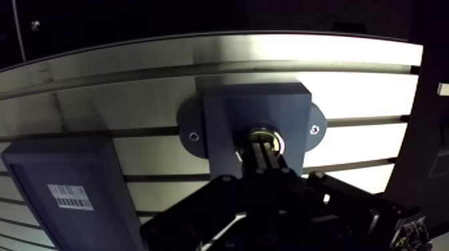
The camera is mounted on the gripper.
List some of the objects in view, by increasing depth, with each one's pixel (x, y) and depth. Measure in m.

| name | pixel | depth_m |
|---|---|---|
| blue mounting block | [212, 129] | 0.178 |
| dark blue box | [76, 189] | 0.236 |

